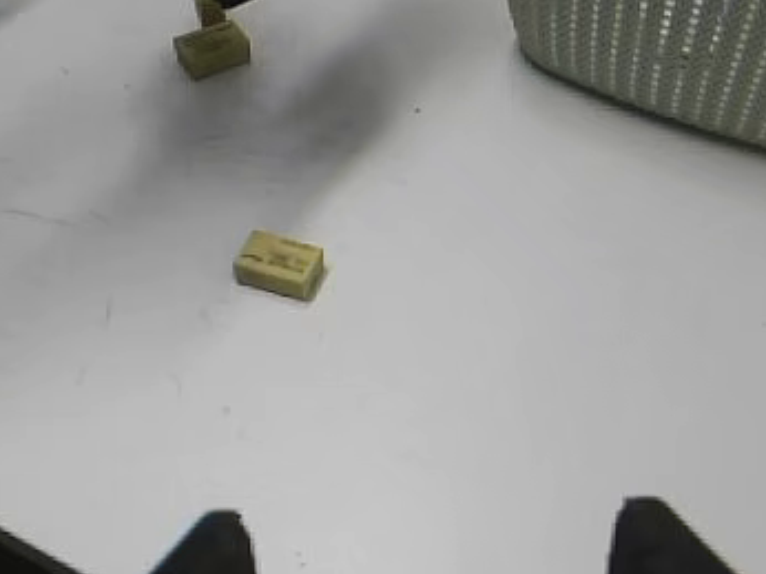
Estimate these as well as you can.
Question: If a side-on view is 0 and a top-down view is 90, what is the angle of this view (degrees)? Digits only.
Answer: 48

